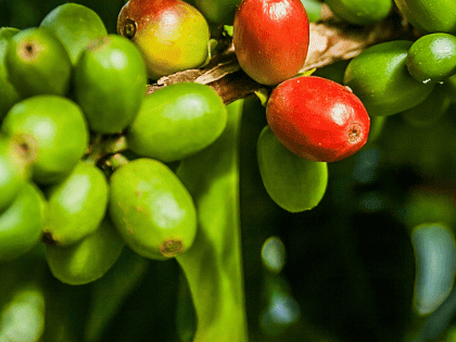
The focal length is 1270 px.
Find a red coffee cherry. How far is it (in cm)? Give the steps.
Location: (317, 118)
Opposite edges: (269, 100), (367, 137)
Apparent size = sqrt((367 - 269)^2 + (137 - 100)^2) = 105 px
Real size ≈ 1.5 cm
Distance = focal length * real size / apparent size = 1270 * 1.5 / 105 = 18.1 cm
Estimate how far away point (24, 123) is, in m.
0.167
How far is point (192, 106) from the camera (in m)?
0.178
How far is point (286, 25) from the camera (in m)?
0.180
